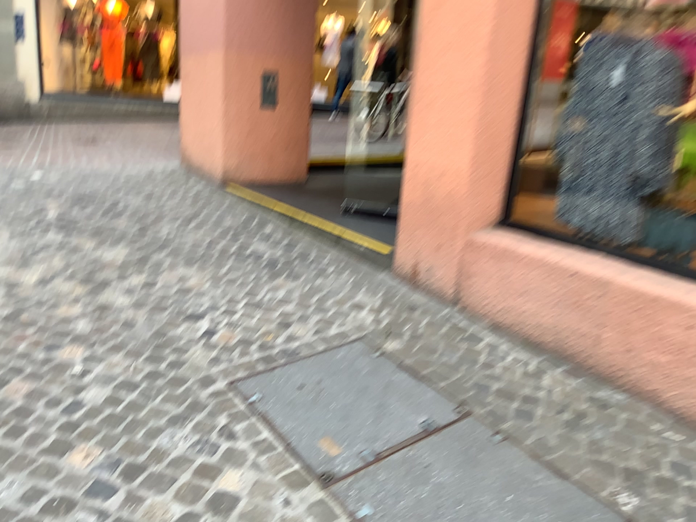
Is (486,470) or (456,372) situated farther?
(456,372)

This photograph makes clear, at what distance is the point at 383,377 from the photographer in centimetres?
244

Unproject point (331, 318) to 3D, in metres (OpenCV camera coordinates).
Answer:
(-0.05, 0.29, 2.93)

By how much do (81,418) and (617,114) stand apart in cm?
282

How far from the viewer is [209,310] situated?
2.94m

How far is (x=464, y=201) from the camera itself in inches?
118

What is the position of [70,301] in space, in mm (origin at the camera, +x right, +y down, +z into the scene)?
(-1395, 208, 2961)

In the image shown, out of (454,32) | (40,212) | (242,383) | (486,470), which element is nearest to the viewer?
(486,470)

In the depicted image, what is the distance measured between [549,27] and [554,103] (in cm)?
38

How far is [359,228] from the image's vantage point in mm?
4016

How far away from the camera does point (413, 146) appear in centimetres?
322

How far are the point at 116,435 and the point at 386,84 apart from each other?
2971 mm

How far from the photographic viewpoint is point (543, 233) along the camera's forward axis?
3.10m

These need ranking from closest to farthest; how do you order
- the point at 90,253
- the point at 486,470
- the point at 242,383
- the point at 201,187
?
the point at 486,470 → the point at 242,383 → the point at 90,253 → the point at 201,187

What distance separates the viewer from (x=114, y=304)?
116 inches

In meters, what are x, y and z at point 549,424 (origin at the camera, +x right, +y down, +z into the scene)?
(0.79, 0.62, 2.20)

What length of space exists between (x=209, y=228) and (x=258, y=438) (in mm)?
2268

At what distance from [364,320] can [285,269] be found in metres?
0.76

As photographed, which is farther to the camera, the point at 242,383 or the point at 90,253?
the point at 90,253

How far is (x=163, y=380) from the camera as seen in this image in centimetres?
235

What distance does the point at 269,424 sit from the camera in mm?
2125

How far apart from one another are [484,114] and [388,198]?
166 centimetres

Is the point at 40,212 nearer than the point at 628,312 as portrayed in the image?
No
